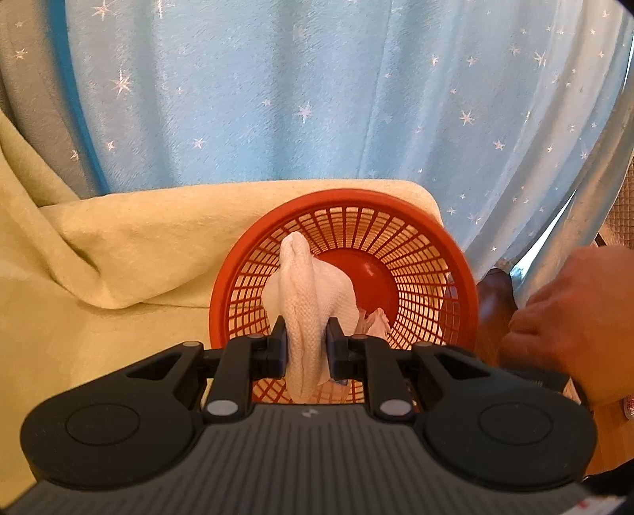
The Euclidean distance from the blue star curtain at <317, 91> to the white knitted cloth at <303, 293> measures 34.2cm.
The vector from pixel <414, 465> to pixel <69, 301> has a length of 43.1cm.
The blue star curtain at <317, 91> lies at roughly 36.8cm from the camera.
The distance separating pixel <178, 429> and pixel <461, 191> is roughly 61.5cm.
